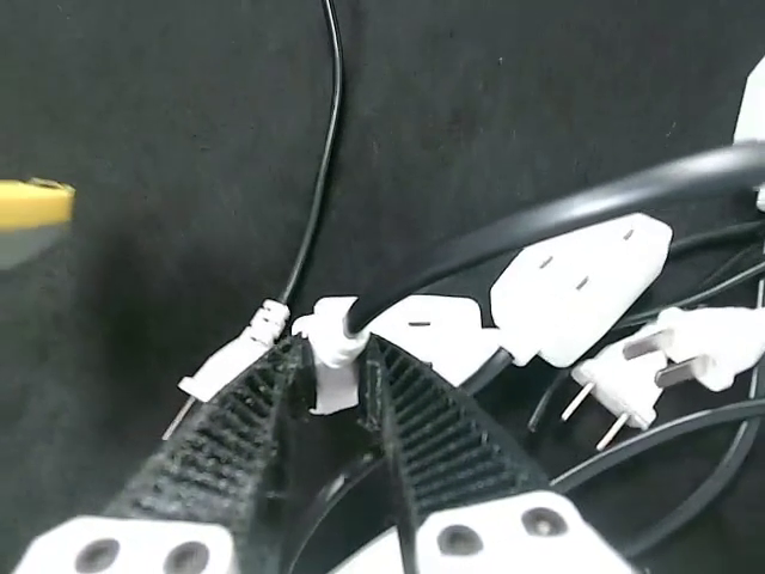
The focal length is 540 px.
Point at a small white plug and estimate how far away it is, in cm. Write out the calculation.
Pixel: (619, 379)
Edge pixels: (600, 353), (638, 427)
Size in the image = √((638 - 600)² + (427 - 353)²) = 83 px
Actual size ≈ 2.3 cm
Depth = focal length · actual size / size in the image = 540 · 2.3 / 83 = 15.0 cm
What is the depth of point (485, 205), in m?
0.180
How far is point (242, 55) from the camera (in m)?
0.205
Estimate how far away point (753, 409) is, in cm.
14.9
